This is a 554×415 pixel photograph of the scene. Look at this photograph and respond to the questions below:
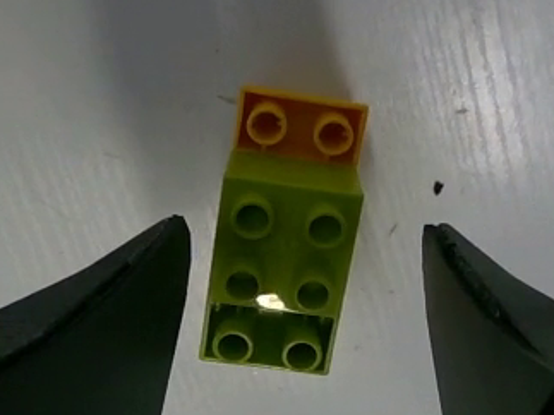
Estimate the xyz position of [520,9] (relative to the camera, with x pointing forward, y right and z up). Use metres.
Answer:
(0.167, 0.064, 0.052)

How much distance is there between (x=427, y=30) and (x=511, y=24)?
0.02 meters

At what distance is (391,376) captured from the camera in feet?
0.69

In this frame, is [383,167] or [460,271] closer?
[460,271]

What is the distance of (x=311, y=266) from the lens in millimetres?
156

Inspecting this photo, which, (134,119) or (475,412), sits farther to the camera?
(134,119)

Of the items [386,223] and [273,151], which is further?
[386,223]

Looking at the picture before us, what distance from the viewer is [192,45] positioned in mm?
173

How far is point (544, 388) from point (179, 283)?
0.09 meters

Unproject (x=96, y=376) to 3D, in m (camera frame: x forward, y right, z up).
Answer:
(0.099, -0.025, -0.024)

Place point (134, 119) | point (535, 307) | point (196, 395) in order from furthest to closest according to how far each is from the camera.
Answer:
point (196, 395) > point (134, 119) > point (535, 307)

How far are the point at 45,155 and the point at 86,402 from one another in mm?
106

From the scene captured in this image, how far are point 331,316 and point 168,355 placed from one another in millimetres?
42

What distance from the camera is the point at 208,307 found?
15.9cm

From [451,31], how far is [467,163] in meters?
0.04

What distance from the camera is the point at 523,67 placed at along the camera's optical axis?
173 millimetres

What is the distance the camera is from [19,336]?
8.6cm

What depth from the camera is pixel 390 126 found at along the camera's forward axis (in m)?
0.18

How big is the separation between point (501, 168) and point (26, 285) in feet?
0.46

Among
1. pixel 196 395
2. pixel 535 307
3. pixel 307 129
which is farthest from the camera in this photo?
pixel 196 395

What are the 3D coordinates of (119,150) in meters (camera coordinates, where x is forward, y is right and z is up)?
(0.185, -0.042, 0.016)

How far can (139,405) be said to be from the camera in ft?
0.39

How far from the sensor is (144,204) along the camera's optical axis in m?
0.19
